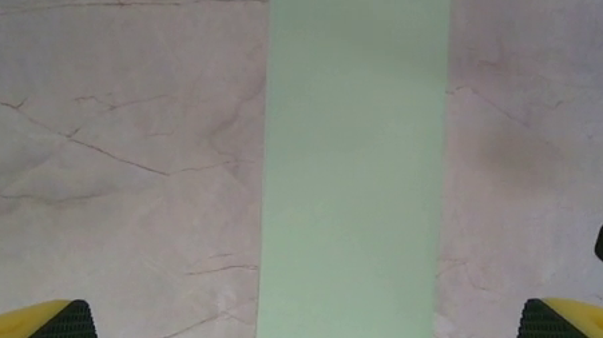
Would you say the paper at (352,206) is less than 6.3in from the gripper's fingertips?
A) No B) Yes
B) Yes
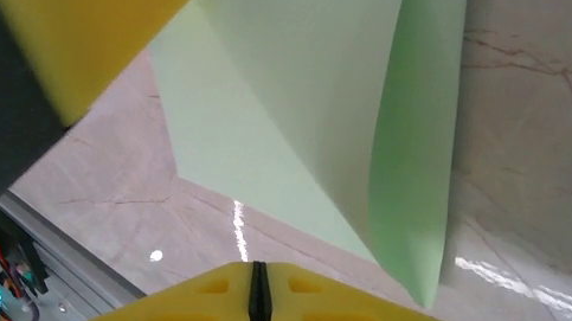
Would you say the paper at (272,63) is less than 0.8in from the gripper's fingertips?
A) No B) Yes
A) No
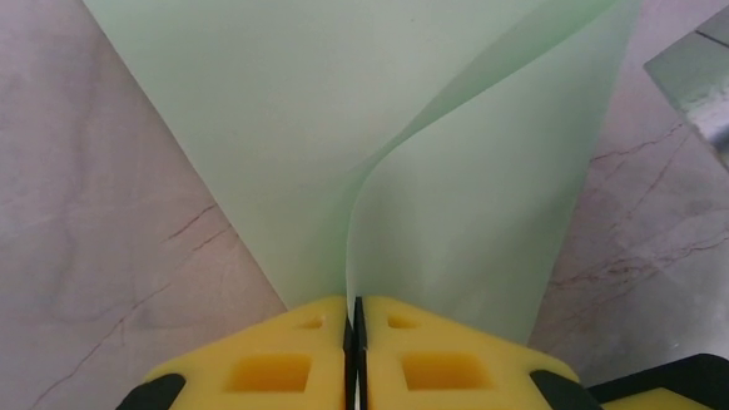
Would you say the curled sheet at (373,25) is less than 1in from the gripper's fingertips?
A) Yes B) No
B) No
